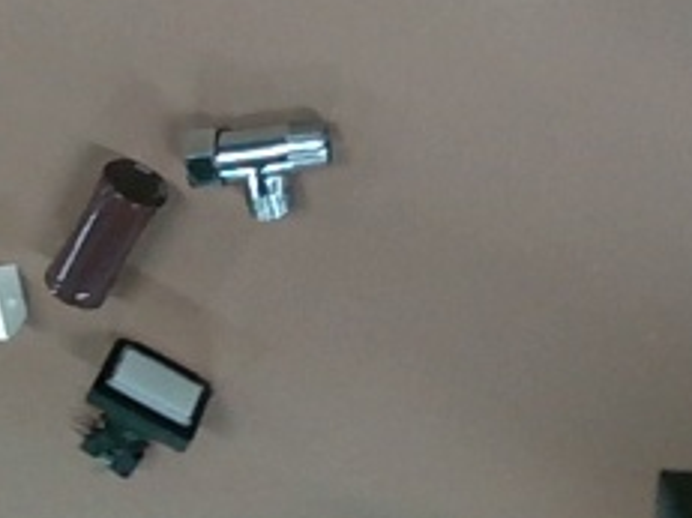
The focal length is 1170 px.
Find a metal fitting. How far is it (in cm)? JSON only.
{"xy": [262, 157], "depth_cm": 46.7}
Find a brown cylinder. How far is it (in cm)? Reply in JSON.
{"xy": [127, 196], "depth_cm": 47.5}
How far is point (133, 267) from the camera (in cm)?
51.4
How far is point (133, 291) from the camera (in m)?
0.52
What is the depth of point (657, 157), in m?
0.47
